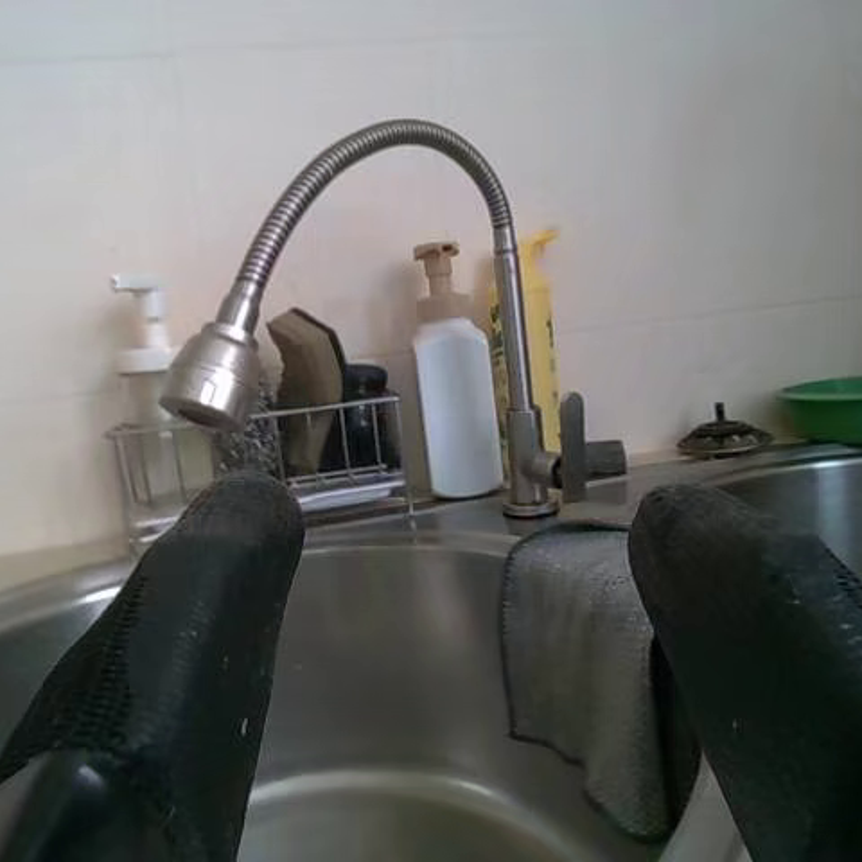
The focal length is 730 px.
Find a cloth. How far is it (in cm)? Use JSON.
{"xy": [579, 665], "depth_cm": 37.1}
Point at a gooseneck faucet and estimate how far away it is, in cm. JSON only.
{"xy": [376, 137], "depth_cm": 42.1}
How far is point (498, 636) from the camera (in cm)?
41.4
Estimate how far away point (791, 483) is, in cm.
51.8
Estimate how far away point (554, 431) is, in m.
0.568
